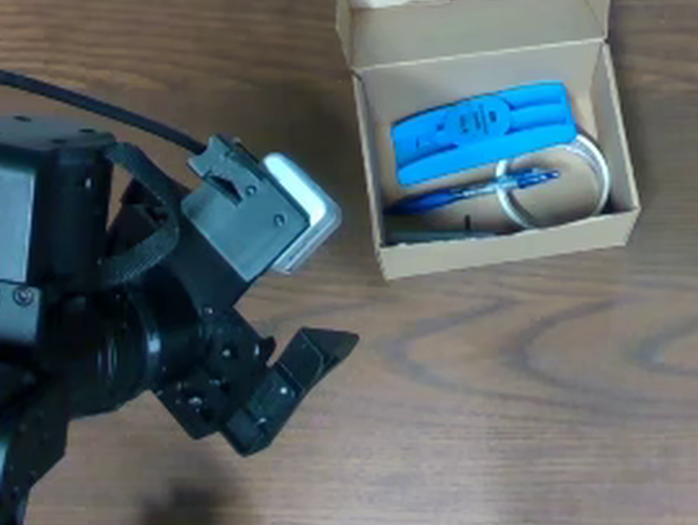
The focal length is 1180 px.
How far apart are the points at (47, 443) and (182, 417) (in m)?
0.127
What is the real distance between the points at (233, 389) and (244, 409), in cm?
2.9
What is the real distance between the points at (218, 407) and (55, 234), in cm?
13.1
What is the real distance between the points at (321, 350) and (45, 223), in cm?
15.4
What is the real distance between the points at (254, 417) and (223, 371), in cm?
3.4
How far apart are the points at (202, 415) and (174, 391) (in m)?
0.020
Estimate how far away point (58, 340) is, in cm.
47.2
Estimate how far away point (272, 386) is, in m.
0.554
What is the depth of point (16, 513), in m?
0.431
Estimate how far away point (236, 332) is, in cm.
53.5
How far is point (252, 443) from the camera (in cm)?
56.3
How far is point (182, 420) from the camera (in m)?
0.556
